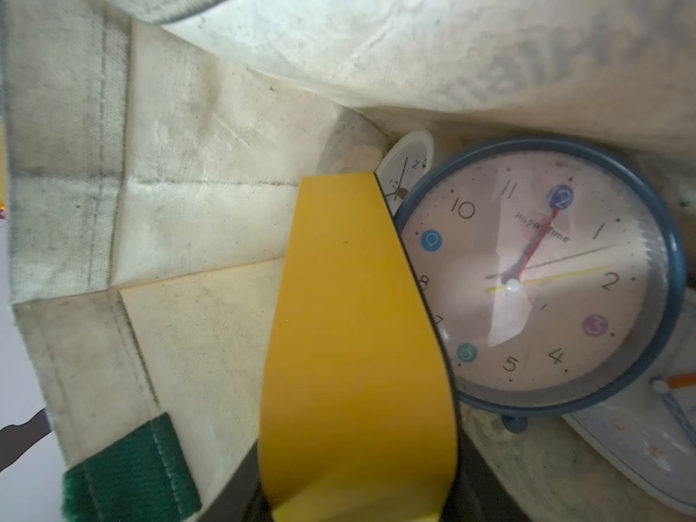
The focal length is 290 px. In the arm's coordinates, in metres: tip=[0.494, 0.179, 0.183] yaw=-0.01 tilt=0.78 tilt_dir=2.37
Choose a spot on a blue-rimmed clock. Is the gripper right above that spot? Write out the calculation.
Blue-rimmed clock: pixel (538, 275)
Where the gripper would land: (447, 357)
Error right in the image ≈ 0.044 m
Error up in the image ≈ 0.042 m
Image right, in the arm's axes = (cos(yaw), sin(yaw)) = (cos(-0.01), sin(-0.01)) = (1.000, -0.010)
Image up, in the arm's axes = (-sin(yaw), cos(yaw)) = (0.010, 1.000)
Move = error right × image right + error up × image up = 0.044 × (1.000, -0.010) + 0.042 × (0.010, 1.000) = (0.044, 0.042) m
Goal = tip + move = (0.494, 0.179) + (0.044, 0.042) = (0.538, 0.221) m
Length of the move = √(0.044² + 0.042²) = 0.061 m
Lined up (within 0.02 m)? 0.061 ≥ 0.02, so no
